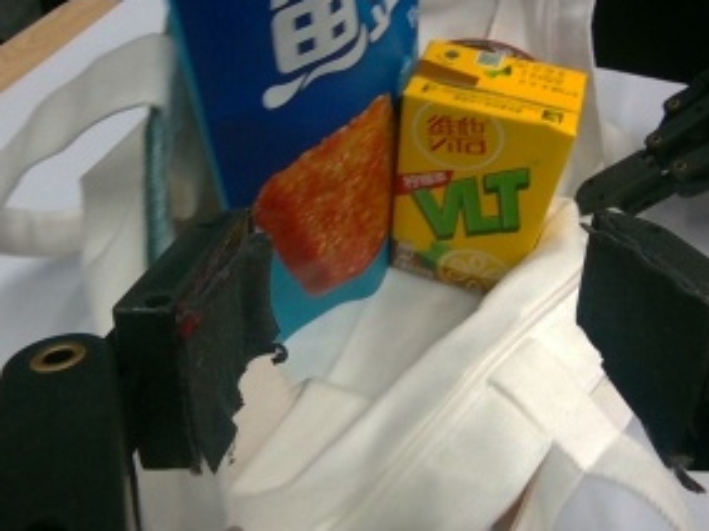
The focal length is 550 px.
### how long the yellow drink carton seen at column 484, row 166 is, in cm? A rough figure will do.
Around 11 cm

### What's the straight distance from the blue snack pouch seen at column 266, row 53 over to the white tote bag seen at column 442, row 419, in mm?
Around 118 mm

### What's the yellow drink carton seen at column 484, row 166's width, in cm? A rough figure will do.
Around 6 cm

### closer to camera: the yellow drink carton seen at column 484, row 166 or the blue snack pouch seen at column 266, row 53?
The blue snack pouch

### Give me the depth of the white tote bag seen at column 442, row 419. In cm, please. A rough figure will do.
Around 17 cm

